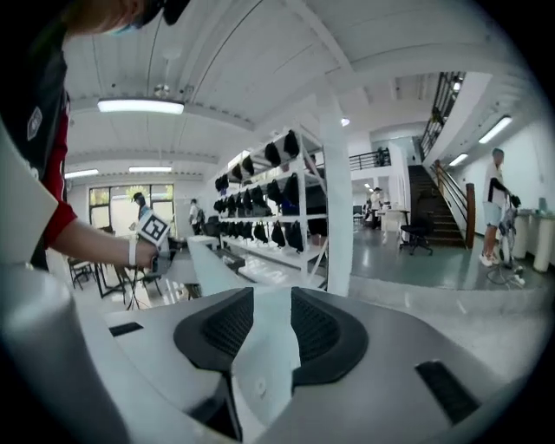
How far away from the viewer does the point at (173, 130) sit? Roughly 1.89 m.
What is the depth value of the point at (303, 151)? Roughly 1.07 m.
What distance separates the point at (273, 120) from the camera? Roughly 1.87 m.
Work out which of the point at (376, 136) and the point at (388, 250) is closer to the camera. The point at (388, 250).
